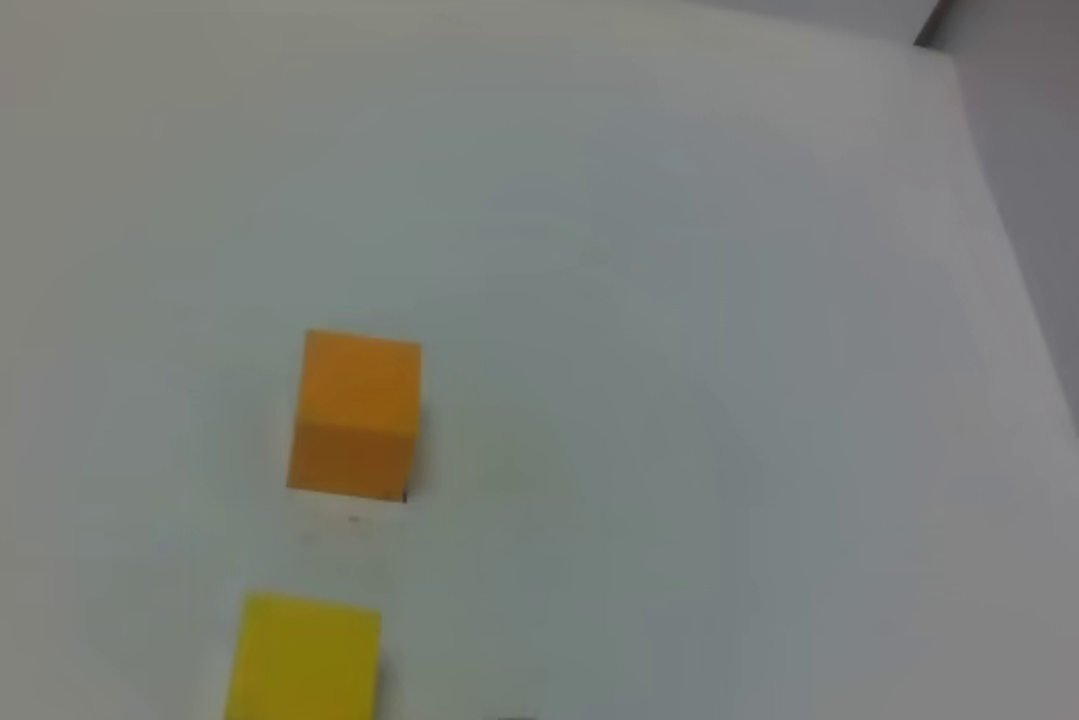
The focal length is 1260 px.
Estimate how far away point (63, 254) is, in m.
0.491
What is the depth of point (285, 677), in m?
0.358
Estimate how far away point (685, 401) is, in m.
0.510
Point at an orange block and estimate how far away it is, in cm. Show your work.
Location: (357, 413)
Opposite edges: (347, 495), (368, 336)
Apparent size = sqrt((368 - 347)^2 + (495 - 336)^2) = 160 px
Physical size: about 5.6 cm
Depth = focal length * physical size / apparent size = 1260 * 5.6 / 160 = 44.1 cm
